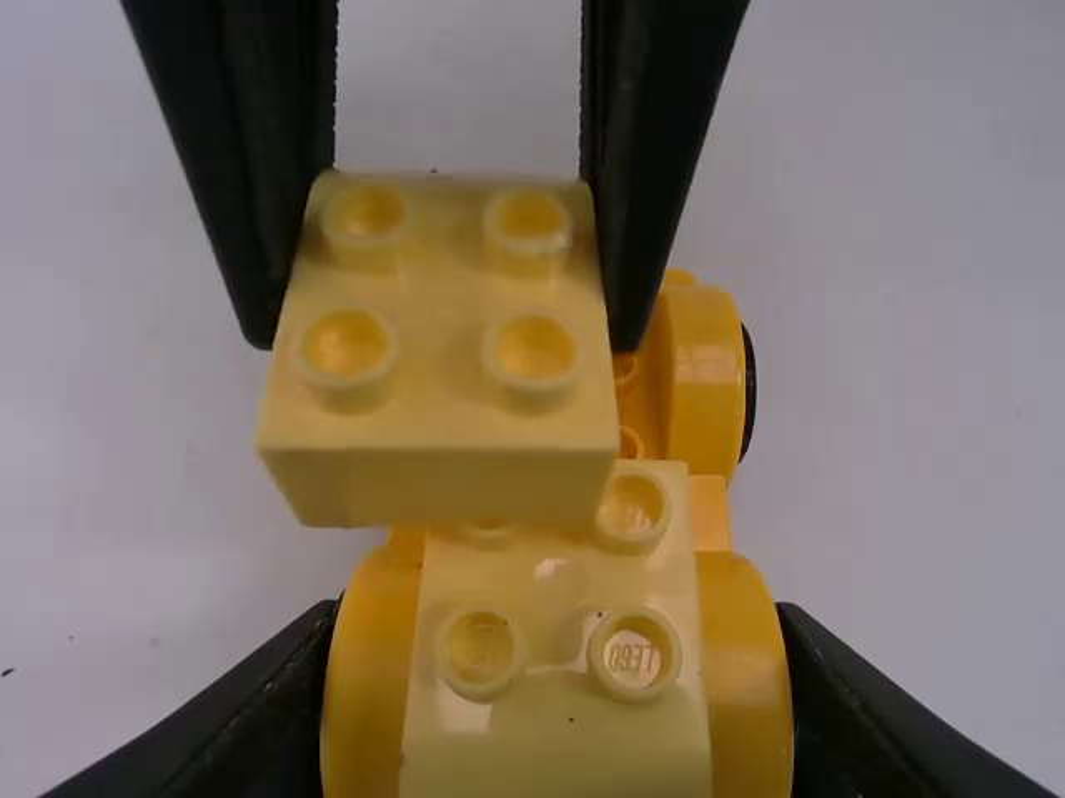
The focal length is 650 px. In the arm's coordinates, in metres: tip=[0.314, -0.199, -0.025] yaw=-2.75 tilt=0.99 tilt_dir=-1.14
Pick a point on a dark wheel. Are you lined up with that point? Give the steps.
Dark wheel: at (749, 398)
Spot straight below the gripper: (549, 640)
Gap right in the picture ≈ 0.033 m
Gap up in the picture ≈ 0.034 m
Picture right, in the arm's axes = (cos(yaw), sin(yaw)) = (cos(-2.75), sin(-2.75)) = (-0.924, -0.382)
Picture up, in the arm's axes = (-sin(yaw), cos(yaw)) = (0.382, -0.924)
Move = gap right * picture right + gap up * picture up = 0.033 * (-0.924, -0.382) + 0.034 * (0.382, -0.924) = (-0.018, -0.044) m
New position = tip + move = (0.314, -0.199) + (-0.018, -0.044) = (0.296, -0.243) m
Distance to move = sqrt((-0.018)^2 + (-0.044)^2) = 0.048 m
Lined up (within 0.02 m)? 0.048 >= 0.02, so no
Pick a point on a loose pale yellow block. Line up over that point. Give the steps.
Loose pale yellow block: at (443, 433)
Spot straight below the gripper: (549, 640)
Gap right in the picture ≈ -0.006 m
Gap up in the picture ≈ 0.009 m
Picture right, in the arm's axes = (cos(yaw), sin(yaw)) = (cos(-2.75), sin(-2.75)) = (-0.924, -0.382)
Picture up, in the arm's axes = (-sin(yaw), cos(yaw)) = (0.382, -0.924)
Move = gap right * picture right + gap up * picture up = -0.006 * (-0.924, -0.382) + 0.009 * (0.382, -0.924) = (0.009, -0.006) m
New position = tip + move = (0.314, -0.199) + (0.009, -0.006) = (0.323, -0.205) m
Distance to move = sqrt(0.009^2 + (-0.006)^2) = 0.011 m
Lined up before the move (within 0.02 m)? 0.011 < 0.02, so yes
